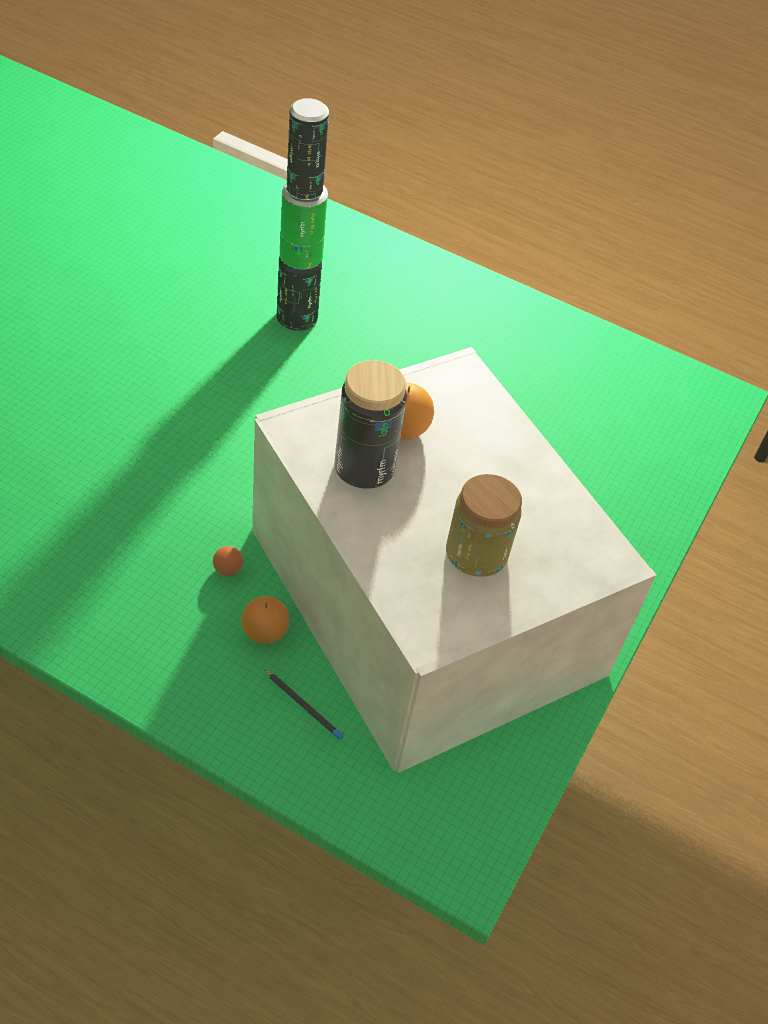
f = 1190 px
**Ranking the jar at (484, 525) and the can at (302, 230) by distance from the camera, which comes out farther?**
can

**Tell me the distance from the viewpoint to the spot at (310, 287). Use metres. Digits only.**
1.8

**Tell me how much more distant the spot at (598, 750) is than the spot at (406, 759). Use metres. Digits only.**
0.9

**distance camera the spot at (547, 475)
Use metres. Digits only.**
1.4

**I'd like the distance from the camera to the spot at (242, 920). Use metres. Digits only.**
2.1

